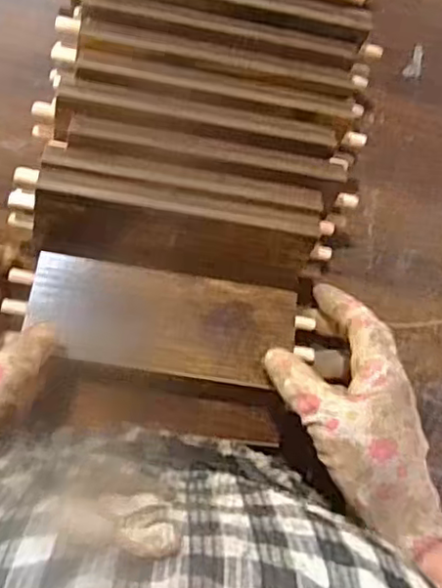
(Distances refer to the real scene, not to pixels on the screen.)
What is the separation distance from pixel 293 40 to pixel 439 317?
23.2 centimetres

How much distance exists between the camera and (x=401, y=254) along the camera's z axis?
0.460 meters

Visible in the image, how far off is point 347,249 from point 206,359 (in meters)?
0.128

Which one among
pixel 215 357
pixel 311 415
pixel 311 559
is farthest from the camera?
pixel 215 357

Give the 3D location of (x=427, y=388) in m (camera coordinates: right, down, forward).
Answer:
(0.150, 0.063, 0.481)

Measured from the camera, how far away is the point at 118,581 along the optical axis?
0.228 metres

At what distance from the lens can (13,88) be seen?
1.293 ft

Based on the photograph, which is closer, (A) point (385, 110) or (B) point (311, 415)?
(B) point (311, 415)

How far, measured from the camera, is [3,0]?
1.247 feet

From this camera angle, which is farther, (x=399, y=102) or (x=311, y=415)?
(x=399, y=102)

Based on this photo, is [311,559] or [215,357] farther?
[215,357]

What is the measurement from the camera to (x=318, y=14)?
1.204 feet

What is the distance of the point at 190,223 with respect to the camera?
37.8cm

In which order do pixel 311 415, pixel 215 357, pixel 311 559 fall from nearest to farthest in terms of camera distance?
pixel 311 559, pixel 311 415, pixel 215 357

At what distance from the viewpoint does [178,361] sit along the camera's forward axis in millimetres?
426

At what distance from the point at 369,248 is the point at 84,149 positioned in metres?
0.219

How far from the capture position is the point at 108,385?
417mm

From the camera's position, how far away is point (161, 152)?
36.7 centimetres

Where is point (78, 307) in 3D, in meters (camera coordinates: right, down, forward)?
(-0.093, 0.006, 0.407)

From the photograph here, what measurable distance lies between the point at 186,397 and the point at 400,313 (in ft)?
0.548

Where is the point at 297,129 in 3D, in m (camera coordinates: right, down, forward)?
(0.049, -0.105, 0.378)

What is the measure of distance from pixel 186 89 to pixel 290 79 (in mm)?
67

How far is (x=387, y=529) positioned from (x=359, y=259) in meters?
0.174
